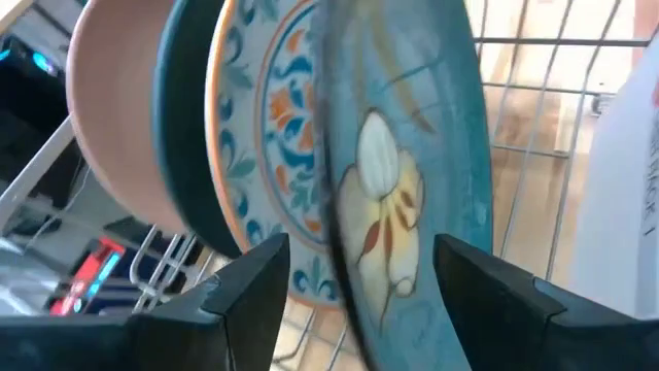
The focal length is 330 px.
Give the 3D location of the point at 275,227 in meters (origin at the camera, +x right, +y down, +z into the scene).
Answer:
(-0.026, 0.018, 0.155)

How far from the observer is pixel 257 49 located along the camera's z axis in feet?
0.453

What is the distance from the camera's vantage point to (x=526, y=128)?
27.2 cm

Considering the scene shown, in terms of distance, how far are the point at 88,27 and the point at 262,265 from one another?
179mm

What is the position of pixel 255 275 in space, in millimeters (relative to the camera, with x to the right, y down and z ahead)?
(-17, 19, 74)

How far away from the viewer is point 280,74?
152mm

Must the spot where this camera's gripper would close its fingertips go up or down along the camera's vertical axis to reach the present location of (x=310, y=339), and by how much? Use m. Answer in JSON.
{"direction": "down", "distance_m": 0.093}

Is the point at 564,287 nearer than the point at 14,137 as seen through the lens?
Yes

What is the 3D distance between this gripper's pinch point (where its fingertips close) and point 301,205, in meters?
0.066

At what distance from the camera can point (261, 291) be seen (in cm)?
7.6

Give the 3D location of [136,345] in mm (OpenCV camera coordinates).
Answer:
(-21, 17, 36)

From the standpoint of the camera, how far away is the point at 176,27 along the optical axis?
13.1cm

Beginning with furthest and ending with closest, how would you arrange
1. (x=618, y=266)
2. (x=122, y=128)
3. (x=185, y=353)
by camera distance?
1. (x=122, y=128)
2. (x=618, y=266)
3. (x=185, y=353)

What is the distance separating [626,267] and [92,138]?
0.247 metres

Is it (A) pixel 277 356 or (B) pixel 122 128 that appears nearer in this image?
(B) pixel 122 128

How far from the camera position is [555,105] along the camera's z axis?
0.273 metres

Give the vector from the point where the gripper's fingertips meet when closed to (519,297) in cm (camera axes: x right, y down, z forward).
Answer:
(2.7, 0.2, -4.4)

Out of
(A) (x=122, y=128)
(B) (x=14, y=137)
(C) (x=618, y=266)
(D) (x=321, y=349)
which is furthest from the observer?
(B) (x=14, y=137)

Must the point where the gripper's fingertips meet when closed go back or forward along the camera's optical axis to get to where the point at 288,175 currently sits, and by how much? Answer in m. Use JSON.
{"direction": "forward", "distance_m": 0.052}

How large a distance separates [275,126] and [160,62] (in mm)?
52

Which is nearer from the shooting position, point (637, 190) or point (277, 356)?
point (637, 190)

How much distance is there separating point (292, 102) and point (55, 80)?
2385mm

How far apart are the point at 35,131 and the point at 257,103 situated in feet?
7.272

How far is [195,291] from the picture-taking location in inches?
2.65

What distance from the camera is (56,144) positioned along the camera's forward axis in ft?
0.736

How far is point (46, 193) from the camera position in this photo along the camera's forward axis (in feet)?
5.579

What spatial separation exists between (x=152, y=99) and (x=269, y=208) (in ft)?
0.215
